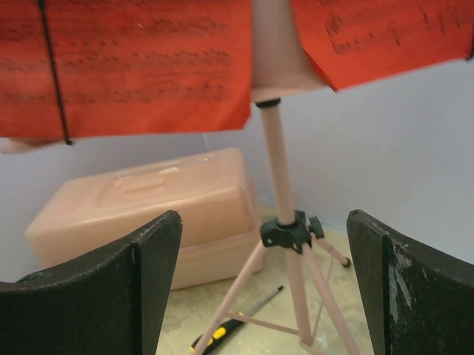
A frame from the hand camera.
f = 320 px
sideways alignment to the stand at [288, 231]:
right by 2.5 centimeters
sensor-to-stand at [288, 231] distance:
35.5 centimeters
